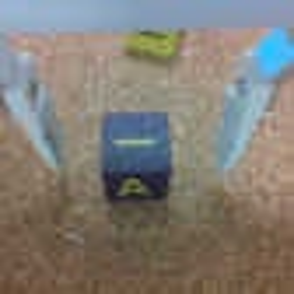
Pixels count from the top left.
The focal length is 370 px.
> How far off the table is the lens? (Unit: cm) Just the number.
19.7
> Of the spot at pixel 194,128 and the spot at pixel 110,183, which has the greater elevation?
spot at pixel 110,183
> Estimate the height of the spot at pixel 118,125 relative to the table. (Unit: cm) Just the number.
3.6
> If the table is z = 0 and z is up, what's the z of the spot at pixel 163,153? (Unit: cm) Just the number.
3.7
